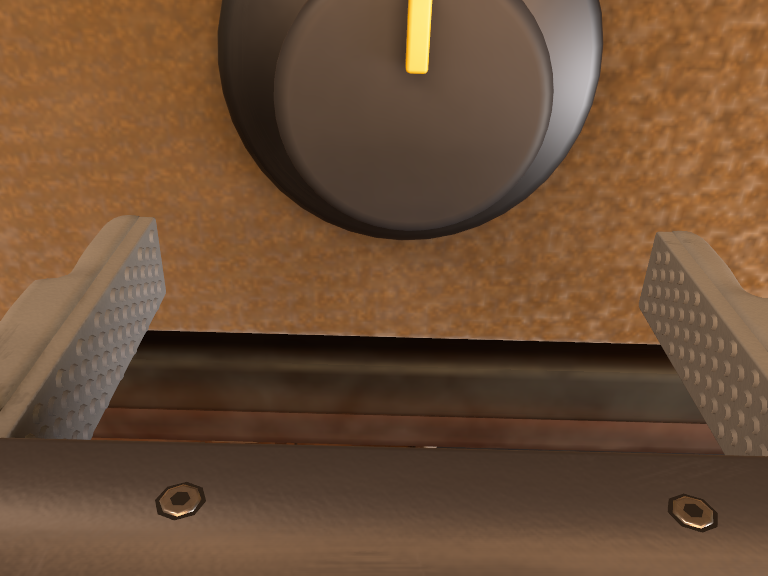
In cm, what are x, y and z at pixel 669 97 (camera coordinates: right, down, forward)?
(8.6, -5.8, 21.7)

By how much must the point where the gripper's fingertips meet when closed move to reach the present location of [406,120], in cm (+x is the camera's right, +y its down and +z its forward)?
(0.1, -3.5, 0.9)

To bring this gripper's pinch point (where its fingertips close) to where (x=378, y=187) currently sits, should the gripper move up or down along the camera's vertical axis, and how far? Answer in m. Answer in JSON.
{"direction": "up", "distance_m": 0.020}

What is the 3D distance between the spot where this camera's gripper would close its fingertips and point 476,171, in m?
0.034

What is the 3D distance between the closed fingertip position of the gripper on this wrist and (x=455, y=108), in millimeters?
40

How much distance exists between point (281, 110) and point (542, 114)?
2.47 inches

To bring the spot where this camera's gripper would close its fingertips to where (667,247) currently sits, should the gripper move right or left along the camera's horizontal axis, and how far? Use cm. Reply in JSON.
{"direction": "right", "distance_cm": 5.6}

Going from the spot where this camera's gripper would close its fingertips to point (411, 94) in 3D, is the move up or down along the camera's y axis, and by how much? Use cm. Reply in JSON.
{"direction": "up", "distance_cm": 4.0}

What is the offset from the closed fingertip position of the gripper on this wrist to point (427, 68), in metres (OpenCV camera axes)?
(0.005, -0.043, -0.004)

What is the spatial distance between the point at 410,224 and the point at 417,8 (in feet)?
0.180

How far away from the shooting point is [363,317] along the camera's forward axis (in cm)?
25.7

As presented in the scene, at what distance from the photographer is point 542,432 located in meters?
0.359

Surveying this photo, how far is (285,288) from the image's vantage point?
0.825ft

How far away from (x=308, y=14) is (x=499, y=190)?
6.3cm

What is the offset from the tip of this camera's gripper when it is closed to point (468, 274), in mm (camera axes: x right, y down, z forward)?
(25, 1, 84)

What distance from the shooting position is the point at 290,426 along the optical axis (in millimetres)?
358

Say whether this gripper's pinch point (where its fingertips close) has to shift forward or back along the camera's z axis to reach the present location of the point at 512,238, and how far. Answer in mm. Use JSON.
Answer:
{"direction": "forward", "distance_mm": 77}

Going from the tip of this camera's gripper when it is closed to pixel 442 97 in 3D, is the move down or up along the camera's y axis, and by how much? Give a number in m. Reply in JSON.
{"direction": "up", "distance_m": 0.039}

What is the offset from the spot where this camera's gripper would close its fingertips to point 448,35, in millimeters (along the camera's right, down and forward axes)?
(10, -52, -1)

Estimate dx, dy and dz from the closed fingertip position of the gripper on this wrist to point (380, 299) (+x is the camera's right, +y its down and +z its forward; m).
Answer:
(-0.006, 0.010, 0.090)
